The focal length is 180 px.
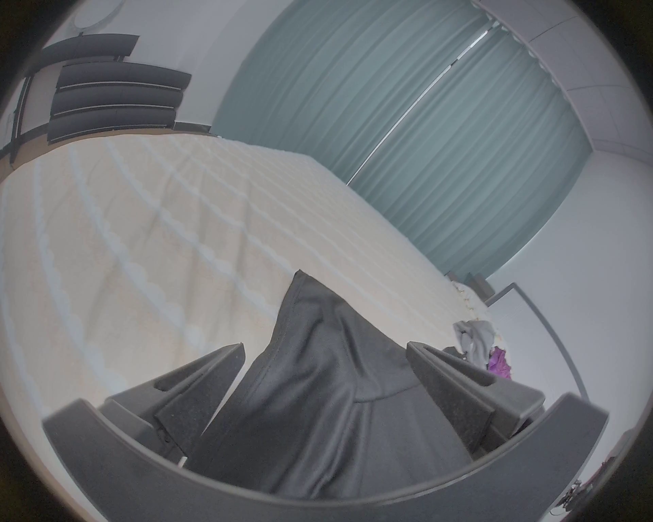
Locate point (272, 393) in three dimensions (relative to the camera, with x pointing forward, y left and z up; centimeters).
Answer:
(12.4, 4.5, -11.2)

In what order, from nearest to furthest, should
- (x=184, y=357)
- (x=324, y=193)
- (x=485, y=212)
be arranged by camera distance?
(x=184, y=357) < (x=324, y=193) < (x=485, y=212)

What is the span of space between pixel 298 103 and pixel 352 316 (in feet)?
5.714

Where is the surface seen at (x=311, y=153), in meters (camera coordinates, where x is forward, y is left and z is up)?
(1.374, 0.128, 0.932)

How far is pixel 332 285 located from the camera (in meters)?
0.288

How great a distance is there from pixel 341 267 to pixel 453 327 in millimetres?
547

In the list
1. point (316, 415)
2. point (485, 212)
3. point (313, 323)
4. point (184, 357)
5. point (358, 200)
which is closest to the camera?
point (184, 357)

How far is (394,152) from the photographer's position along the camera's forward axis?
1.210 metres

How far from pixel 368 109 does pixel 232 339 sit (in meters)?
1.642

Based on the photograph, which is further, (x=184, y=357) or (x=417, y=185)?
(x=417, y=185)

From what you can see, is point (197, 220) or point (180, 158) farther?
point (180, 158)

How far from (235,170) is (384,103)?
4.595 feet

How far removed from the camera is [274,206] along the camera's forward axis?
348mm

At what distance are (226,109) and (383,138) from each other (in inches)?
63.86

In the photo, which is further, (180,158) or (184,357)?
(180,158)

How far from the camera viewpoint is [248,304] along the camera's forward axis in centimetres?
17.7

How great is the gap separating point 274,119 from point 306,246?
5.426 ft

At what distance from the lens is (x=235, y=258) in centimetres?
20.4

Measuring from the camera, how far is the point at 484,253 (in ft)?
4.410

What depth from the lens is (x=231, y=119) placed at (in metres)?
1.368

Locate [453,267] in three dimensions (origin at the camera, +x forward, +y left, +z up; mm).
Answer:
(1507, -1257, -63)

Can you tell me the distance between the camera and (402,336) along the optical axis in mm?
311

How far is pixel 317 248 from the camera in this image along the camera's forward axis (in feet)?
1.109
